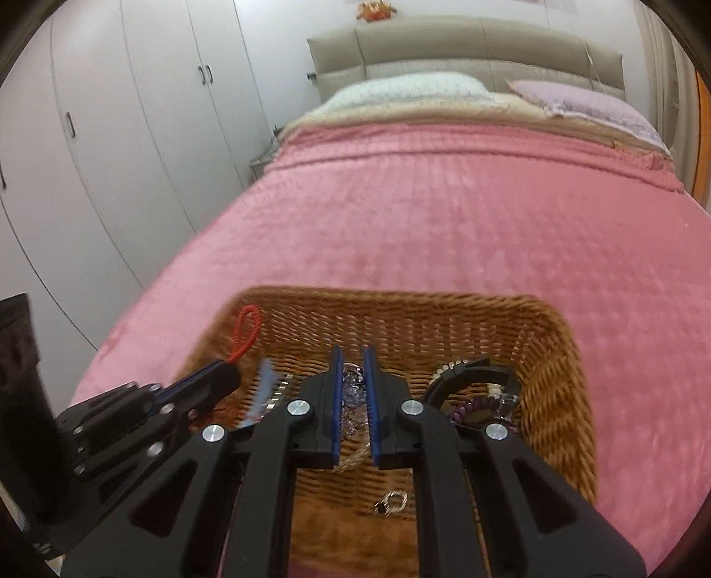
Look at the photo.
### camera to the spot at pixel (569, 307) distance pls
about 9 inches

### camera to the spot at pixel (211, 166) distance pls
about 49 inches

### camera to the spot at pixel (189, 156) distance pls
about 43 inches

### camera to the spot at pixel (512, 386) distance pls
about 5 inches

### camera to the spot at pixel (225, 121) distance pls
about 49 inches

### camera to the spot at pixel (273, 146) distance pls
about 66 inches

